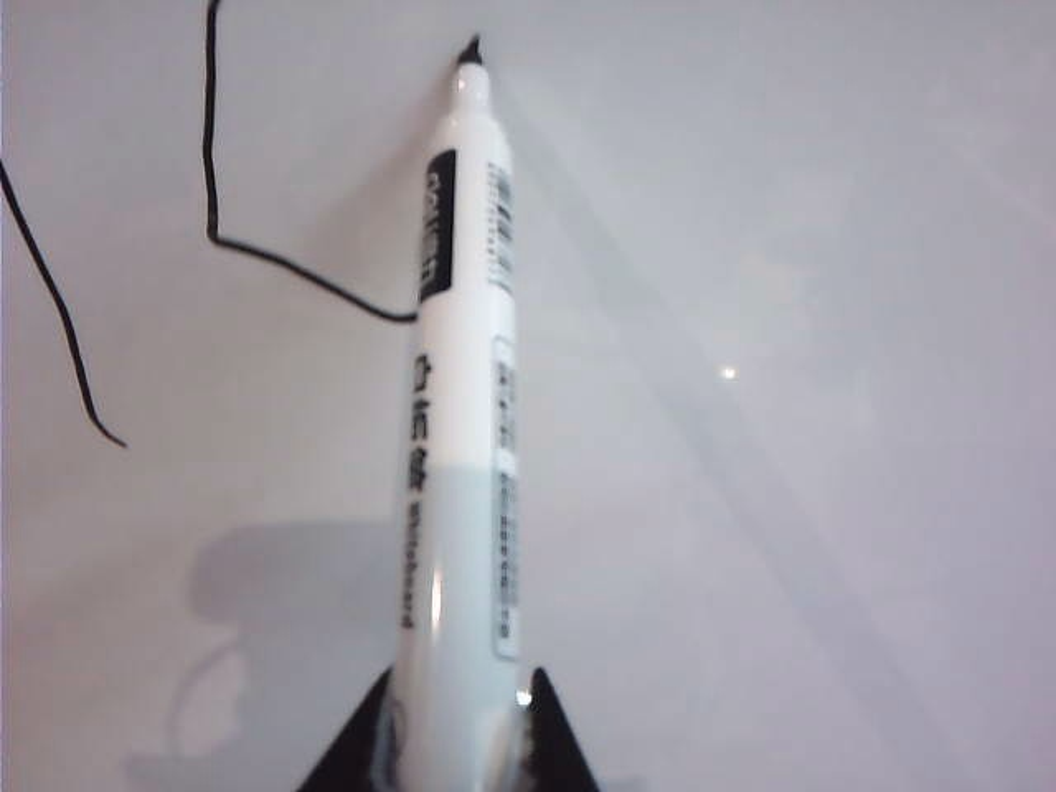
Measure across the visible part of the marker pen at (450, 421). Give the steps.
Physical size: about 1.4 cm
Opposite edges: (412, 422), (514, 420)
Apparent size = sqrt((514 - 412)^2 + (422 - 420)^2) = 102 px
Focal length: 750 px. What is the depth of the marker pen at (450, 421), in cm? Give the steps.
Depth = focal length * physical size / apparent size = 750 * 1.4 / 102 = 10.3 cm
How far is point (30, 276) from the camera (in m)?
0.19
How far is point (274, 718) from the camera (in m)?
0.28
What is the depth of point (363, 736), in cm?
8.3
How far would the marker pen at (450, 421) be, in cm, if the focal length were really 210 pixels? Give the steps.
Depth = focal length * physical size / apparent size = 210 * 1.4 / 102 = 2.9 cm
